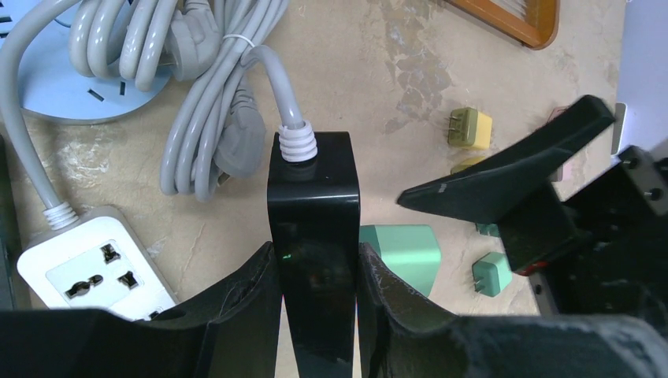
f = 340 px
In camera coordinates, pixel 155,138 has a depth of 23 centimeters.
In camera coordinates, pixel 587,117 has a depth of 17 centimeters.
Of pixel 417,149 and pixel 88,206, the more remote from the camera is pixel 417,149.
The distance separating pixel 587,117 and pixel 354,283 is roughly 15 centimeters.
